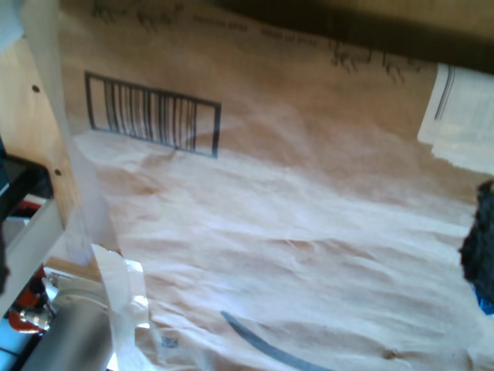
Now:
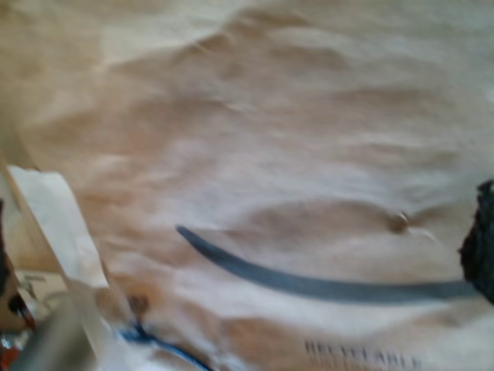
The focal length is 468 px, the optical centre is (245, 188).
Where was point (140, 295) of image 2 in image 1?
[173, 338]
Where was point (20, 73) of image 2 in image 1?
[140, 215]
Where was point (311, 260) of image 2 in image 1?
[318, 354]
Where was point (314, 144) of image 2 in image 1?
[350, 306]
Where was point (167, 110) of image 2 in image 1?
[247, 259]
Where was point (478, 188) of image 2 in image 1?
[450, 353]
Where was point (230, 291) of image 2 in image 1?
[247, 353]
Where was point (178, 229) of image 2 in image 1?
[222, 312]
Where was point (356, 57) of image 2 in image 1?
[400, 279]
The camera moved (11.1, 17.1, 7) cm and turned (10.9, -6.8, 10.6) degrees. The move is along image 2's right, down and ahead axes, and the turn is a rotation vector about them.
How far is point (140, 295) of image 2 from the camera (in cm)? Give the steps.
In image 1: (173, 338)
Lens distortion: small
Without the rotation = (173, 338) rotated by (-10.9, 6.8, -10.6) degrees = (265, 448)
Shift in y = 448 - 295 = 153 px
Pixels from centre = 448 - 188 = 260 px
Depth = (focal length · move down - pixels from centre · move ahead) / shift = (468 · 17.1 - 260 · 7) / 153 = (8002.8 - 1820) / 153 = 6182.8 / 153 = 40.4 cm
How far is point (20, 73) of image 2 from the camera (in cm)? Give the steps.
In image 1: (140, 215)
Lens distortion: small
Without the rotation = (140, 215) rotated by (-10.9, 6.8, -10.6) degrees = (210, 319)
Shift in y = 319 - 73 = 246 px
Pixels from centre = 319 - 188 = 131 px
Depth = (focal length · move down - pixels from centre · move ahead) / shift = (468 · 17.1 - 131 · 7) / 246 = (8002.8 - 917) / 246 = 7085.8 / 246 = 28.8 cm
